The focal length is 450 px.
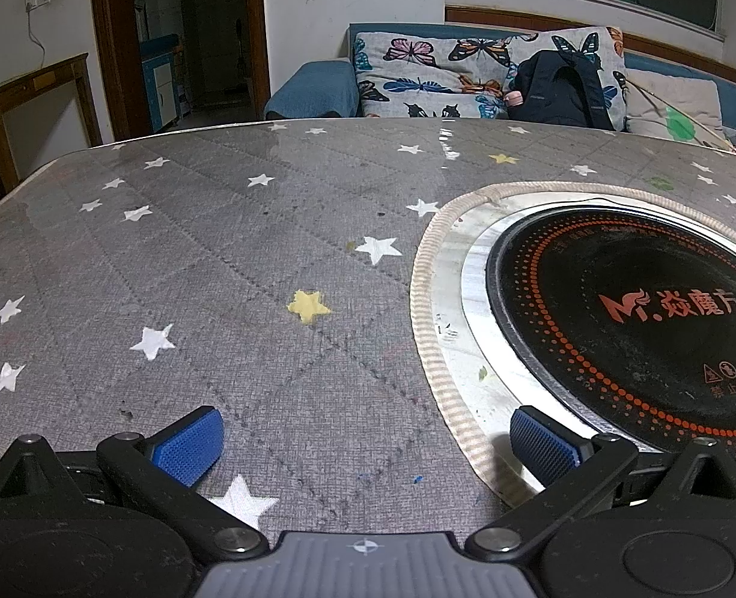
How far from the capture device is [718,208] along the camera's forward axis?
0.291 m

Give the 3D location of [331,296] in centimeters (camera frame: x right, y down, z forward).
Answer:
(-1.6, -0.1, 19.9)

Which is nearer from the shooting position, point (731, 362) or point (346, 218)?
point (731, 362)

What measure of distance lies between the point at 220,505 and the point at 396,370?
0.259 ft

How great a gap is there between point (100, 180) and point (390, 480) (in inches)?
14.26

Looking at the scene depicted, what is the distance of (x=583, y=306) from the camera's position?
197 millimetres

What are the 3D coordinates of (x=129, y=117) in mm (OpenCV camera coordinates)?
(-1153, -883, 1816)

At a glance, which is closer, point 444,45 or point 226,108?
point 444,45

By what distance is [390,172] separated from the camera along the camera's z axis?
0.314 m

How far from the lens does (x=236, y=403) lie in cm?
15.0

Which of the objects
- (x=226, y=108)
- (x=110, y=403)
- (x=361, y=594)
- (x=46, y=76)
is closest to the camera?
(x=361, y=594)

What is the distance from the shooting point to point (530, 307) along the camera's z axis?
7.78 inches

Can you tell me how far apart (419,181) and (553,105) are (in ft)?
3.911

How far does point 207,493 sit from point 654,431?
0.157m

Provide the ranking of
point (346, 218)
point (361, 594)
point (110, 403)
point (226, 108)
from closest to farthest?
point (361, 594)
point (110, 403)
point (346, 218)
point (226, 108)

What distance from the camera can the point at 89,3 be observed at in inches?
54.08

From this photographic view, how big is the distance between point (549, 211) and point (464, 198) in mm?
58

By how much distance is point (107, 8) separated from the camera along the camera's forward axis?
140.4 centimetres

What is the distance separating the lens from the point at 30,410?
140 mm

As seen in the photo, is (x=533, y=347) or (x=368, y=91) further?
(x=368, y=91)

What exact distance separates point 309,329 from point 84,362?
0.329 feet

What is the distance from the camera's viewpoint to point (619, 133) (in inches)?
17.27

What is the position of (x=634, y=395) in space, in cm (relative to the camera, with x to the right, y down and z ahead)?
(10.6, 3.8, 15.3)
